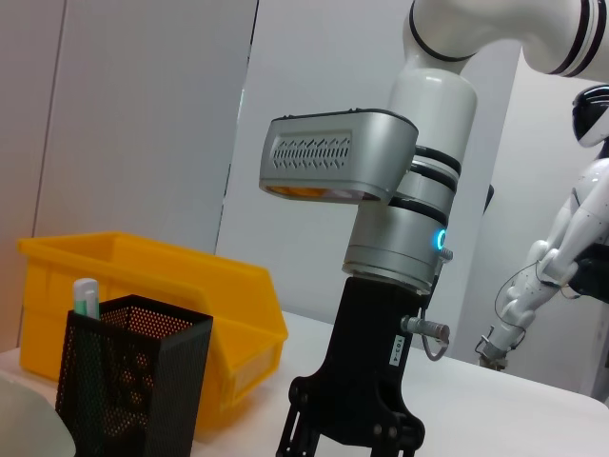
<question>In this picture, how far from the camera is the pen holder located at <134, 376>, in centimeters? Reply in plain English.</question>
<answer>About 36.3 centimeters from the camera.</answer>
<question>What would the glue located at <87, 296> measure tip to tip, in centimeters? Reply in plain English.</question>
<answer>around 2.5 centimeters</answer>
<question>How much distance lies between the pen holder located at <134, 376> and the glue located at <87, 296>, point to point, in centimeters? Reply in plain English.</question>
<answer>I'd say 6.4 centimeters.</answer>
